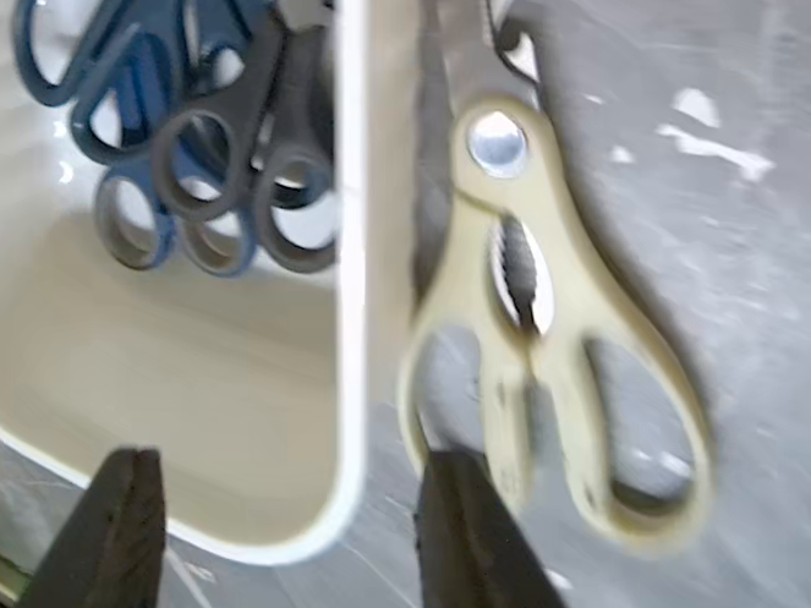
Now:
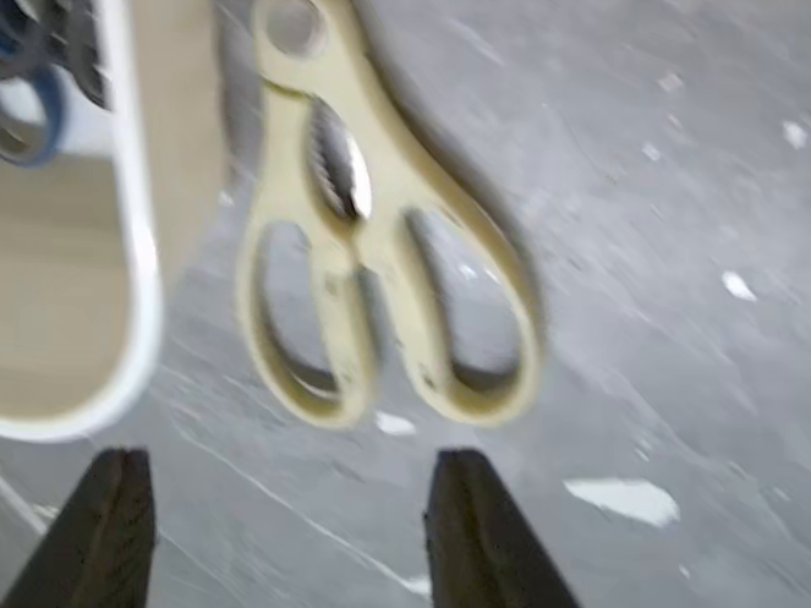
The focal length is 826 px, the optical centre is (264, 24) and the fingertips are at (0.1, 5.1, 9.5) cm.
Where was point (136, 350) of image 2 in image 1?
[342, 490]
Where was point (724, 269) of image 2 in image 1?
out of view
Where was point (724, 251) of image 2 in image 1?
out of view
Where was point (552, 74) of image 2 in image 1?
[751, 291]
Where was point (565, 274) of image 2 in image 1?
[748, 476]
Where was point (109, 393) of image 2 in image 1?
[318, 527]
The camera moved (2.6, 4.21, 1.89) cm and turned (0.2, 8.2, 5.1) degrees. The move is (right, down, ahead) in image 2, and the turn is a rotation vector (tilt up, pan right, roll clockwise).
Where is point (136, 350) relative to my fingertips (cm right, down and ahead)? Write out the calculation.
In image 1: (342, 490)
Lens distortion: small
With the camera's turn undone = (342, 490) rotated by (-0.2, -8.2, -5.1) degrees = (265, 487)
Disparity in y = 487 - 350 = 137 px
Pixels from centre = 487 - 24 = 463 px
Depth = (focal length * move down - pixels from centre * move ahead) / disparity = (826 * 4.21 - 463 * 1.89) / 137 = (3477.46 - 875.07) / 137 = 2602.39 / 137 = 19.0 cm
Right of the camera ~ -3.0 cm
Down from the camera ~ 7.0 cm
From the fingertips = (right, down, depth) - fingertips = (-3.0, 7.0, 19.0) - (0.1, 5.1, 9.5) = (-3.1, 1.9, 9.5) cm
Would the fingertips close on that exact spot? no
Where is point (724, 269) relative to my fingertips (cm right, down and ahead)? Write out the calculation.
In image 1: out of view, so can't triangulate
Estimated depth ~ 19.8 cm
Right of the camera ~ 11.0 cm
Down from the camera ~ 5.5 cm
From the fingertips = (right, down, depth) - fingertips = (11.0, 5.5, 19.8) - (0.1, 5.1, 9.5) = (10.9, 0.4, 10.3) cm
Would the fingertips close on that exact spot? no
